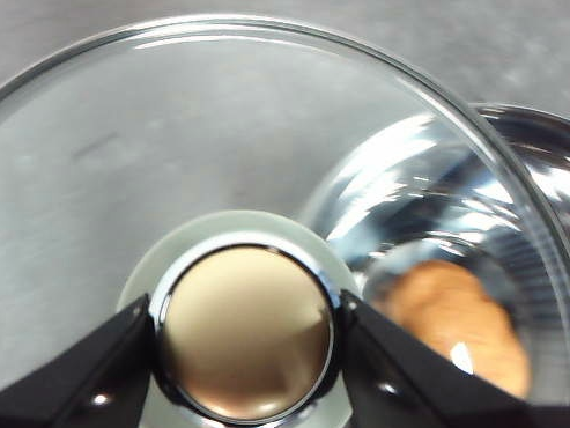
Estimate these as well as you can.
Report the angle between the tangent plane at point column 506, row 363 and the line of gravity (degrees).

73

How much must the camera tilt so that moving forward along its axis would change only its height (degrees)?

18

